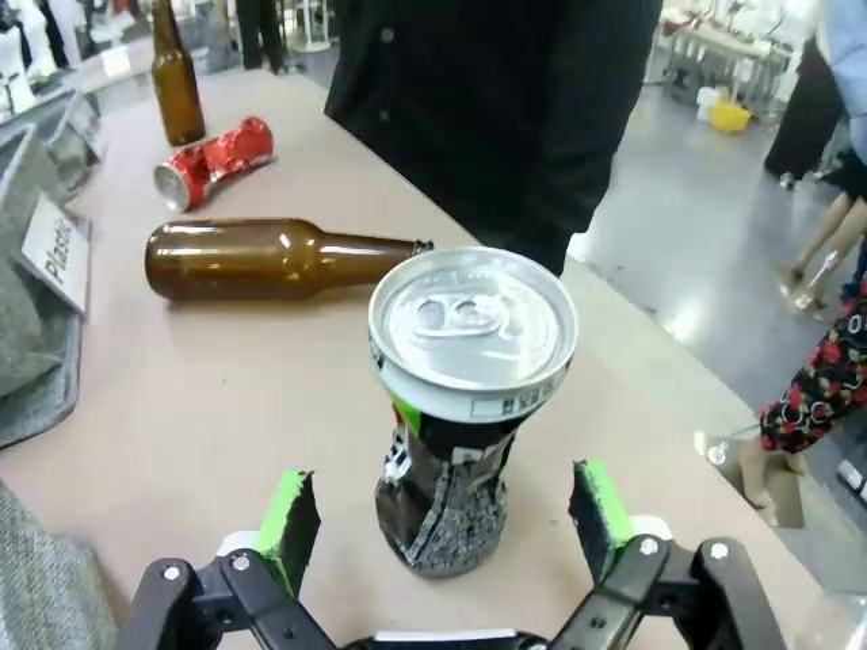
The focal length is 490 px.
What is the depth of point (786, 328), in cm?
156.1
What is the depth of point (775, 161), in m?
2.464
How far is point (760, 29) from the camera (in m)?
2.920
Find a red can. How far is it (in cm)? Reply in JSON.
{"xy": [184, 179], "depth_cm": 38.2}
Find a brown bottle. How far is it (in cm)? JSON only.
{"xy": [241, 257], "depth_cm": 29.3}
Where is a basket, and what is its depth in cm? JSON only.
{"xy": [729, 118], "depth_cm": 289.9}
